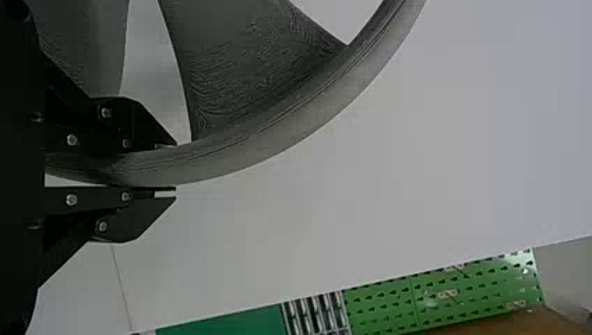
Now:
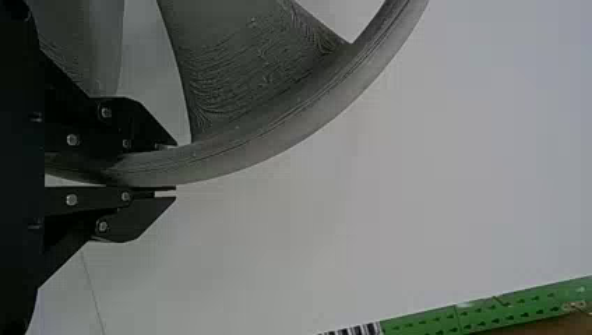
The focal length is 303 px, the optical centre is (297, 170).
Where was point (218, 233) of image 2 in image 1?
[219, 225]
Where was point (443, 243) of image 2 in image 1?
[381, 236]
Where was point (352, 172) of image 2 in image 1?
[319, 183]
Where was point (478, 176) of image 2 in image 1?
[406, 190]
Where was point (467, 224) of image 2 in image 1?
[397, 223]
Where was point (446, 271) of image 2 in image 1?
[382, 256]
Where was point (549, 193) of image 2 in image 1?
[453, 203]
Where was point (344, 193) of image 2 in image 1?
[313, 198]
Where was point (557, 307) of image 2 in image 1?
[502, 305]
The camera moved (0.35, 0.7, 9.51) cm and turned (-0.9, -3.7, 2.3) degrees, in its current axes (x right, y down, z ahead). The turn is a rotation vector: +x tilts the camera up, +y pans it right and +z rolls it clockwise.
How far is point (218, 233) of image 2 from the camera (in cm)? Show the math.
Same point in image 1: (219, 225)
Lens distortion: small
Without the rotation = (219, 225) rotated by (0.9, 3.7, -2.3) degrees = (242, 222)
Parallax in x = 242 - 218 = 24 px
Pixels from centre = 242 - 297 = -55 px
Depth = (focal length * move right - pixels from centre * move ahead) / parallax = (303 * 0.35 - (-55) * 9.51) / 24 = (106.05 - (-523.05)) / 24 = 629.1 / 24 = 26.2 cm
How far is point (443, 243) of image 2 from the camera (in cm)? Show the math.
Same point in image 1: (381, 236)
Lens distortion: small
Without the rotation = (381, 236) rotated by (0.9, 3.7, -2.3) degrees = (405, 228)
Parallax in x = 405 - 443 = -38 px
Pixels from centre = 405 - 297 = 108 px
Depth = (focal length * move right - pixels from centre * move ahead) / parallax = (303 * 0.35 - 108 * 9.51) / (-38) = (106.05 - 1027.08) / (-38) = -921.03 / (-38) = 24.2 cm
